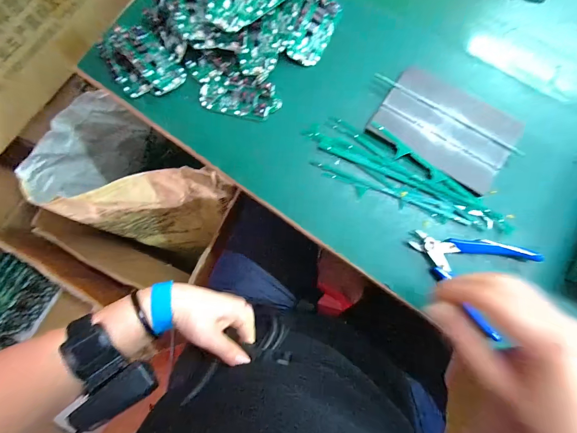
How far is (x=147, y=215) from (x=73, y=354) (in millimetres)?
390

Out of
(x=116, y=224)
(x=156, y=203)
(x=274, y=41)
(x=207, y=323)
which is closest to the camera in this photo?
(x=207, y=323)

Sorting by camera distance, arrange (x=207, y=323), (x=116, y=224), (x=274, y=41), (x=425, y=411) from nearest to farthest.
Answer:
(x=207, y=323)
(x=274, y=41)
(x=425, y=411)
(x=116, y=224)

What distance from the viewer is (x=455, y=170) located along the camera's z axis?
1.030ft

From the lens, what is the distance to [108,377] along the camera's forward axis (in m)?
0.26

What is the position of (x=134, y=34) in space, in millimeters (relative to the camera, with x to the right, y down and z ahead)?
(-196, -231, 350)

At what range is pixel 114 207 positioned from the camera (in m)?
0.54

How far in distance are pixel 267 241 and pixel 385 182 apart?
0.907 feet

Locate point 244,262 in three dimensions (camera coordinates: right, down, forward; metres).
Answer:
(-0.079, 0.082, 0.494)

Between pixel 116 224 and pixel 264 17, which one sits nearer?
pixel 264 17

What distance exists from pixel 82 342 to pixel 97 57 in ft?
1.18

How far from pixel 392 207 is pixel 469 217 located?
8.1 centimetres

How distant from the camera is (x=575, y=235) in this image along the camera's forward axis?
30.6 cm

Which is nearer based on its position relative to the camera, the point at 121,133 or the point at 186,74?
the point at 186,74

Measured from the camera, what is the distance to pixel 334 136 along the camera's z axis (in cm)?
33.2

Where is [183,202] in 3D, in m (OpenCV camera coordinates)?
(-0.220, -0.029, 0.579)

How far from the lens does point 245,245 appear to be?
53.2 centimetres

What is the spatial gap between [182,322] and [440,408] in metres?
0.44

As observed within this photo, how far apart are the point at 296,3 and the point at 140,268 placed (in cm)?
67.3

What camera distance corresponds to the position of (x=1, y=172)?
0.62 meters

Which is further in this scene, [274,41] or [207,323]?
[274,41]

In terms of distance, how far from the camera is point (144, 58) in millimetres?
347

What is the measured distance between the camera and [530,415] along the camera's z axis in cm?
17.2
